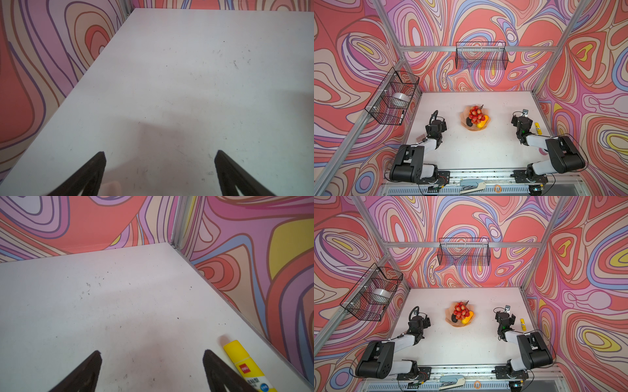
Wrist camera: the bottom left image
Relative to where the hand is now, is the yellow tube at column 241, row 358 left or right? Right.
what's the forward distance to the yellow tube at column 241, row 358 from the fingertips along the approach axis 43mm.
